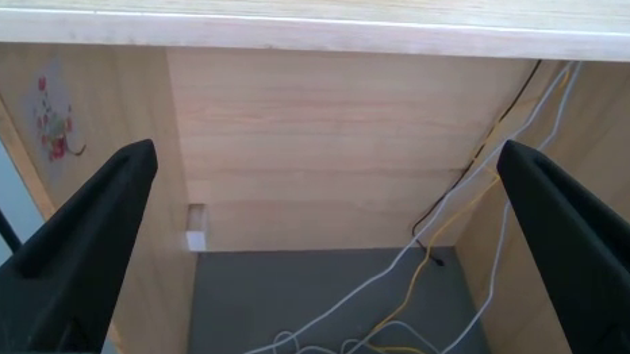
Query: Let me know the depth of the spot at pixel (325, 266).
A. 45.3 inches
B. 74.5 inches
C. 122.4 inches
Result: A
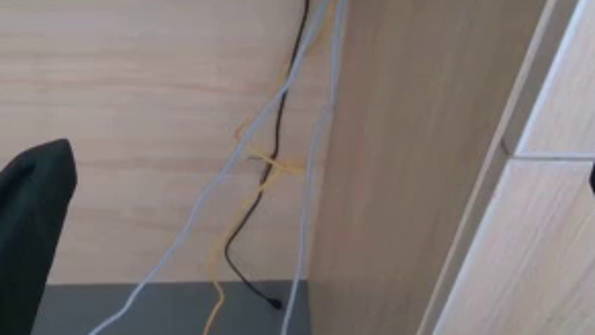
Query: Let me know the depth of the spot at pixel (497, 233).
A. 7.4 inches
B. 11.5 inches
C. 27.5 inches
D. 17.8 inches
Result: D
